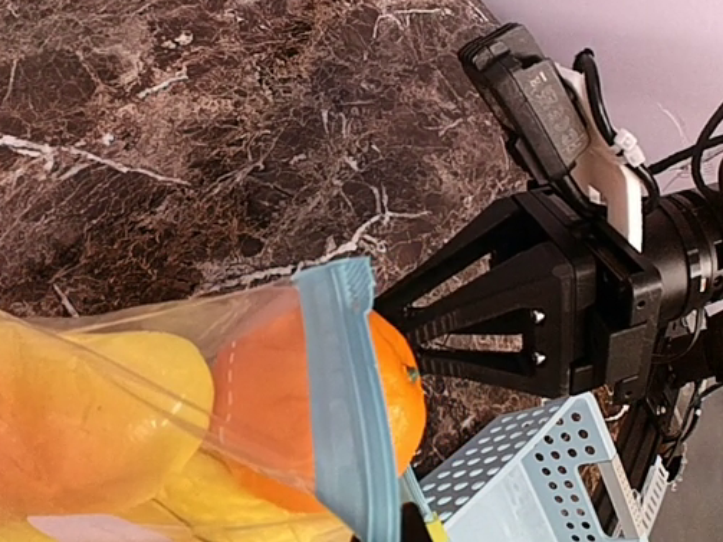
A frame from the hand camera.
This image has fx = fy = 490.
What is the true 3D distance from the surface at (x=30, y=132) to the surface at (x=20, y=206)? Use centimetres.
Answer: 5.0 cm
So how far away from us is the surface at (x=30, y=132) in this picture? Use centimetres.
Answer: 25.1 cm
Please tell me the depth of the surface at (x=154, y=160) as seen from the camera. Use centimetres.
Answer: 29.2 cm
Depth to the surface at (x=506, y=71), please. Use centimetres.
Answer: 14.3 cm
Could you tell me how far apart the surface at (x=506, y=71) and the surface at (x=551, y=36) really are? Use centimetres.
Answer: 61.4 cm
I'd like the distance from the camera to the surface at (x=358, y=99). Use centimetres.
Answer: 40.4 cm
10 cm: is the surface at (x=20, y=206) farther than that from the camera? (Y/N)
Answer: Y
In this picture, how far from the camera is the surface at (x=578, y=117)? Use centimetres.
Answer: 15.2 cm
